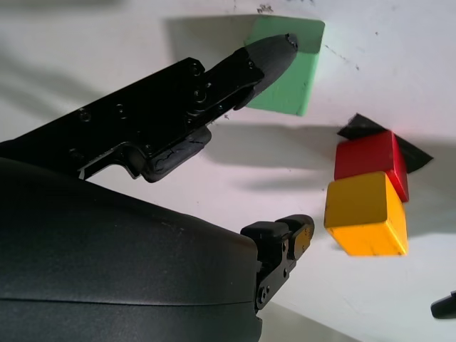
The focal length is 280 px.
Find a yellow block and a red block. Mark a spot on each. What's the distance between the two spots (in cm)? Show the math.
Yellow block: pixel (365, 214), depth ≈ 20.0 cm
Red block: pixel (372, 153), depth ≈ 23.2 cm
Offset in the image plane ≈ 5.0 cm
Depth offset = 23.2 - 20.0 = 3.2 cm
Straight-line distance = √(offset in the image plane² + depth offset²) = √(5.0² + 3.2²) = 5.9 cm
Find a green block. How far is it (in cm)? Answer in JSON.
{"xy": [287, 96], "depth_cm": 19.0}
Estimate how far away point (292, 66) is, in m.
0.174
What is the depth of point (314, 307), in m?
0.611
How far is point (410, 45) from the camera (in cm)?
18.7
